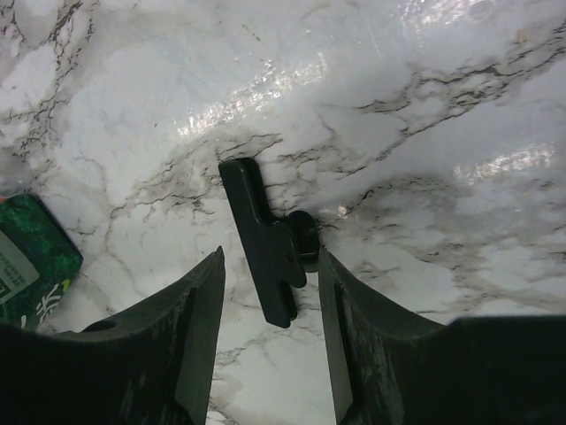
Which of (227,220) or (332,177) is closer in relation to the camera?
(332,177)

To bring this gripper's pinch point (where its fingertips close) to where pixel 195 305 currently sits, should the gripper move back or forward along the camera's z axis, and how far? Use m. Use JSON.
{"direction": "back", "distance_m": 0.050}

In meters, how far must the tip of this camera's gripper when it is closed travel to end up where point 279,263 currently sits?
0.033

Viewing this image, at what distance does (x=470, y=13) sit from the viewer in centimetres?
12.9

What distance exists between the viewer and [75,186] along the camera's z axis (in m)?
0.234

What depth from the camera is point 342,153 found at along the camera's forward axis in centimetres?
16.5

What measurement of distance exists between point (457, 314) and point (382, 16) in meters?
0.144

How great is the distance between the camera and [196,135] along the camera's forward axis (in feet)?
0.615

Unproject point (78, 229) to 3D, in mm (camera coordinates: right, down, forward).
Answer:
(-150, 11, 250)

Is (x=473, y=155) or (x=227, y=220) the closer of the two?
(x=473, y=155)

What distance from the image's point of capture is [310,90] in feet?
0.522

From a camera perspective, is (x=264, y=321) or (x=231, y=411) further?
(x=231, y=411)

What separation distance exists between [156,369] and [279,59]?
137 mm

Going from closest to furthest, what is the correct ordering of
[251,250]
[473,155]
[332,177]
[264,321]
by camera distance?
[473,155] < [332,177] < [251,250] < [264,321]

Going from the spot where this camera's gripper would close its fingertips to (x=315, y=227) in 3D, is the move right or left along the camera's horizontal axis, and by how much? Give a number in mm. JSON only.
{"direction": "right", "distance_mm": 22}

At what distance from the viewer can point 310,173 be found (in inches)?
6.84

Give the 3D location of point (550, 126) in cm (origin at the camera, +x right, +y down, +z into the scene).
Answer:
(10.3, -3.4, 13.3)

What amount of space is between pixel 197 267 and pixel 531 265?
0.479 feet

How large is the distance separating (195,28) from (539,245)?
0.187 metres

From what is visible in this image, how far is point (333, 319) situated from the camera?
0.349 ft

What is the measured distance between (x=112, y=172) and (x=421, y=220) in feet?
0.602

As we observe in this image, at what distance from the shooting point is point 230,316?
23.0cm

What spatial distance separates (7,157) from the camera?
245 mm

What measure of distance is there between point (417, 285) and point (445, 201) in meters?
0.047

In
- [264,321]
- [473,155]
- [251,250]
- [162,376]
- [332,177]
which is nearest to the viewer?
[162,376]

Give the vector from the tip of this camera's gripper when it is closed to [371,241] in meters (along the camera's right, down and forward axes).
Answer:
(0.050, -0.006, 0.027)

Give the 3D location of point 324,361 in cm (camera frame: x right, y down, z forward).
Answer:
(2.4, 9.2, 21.7)
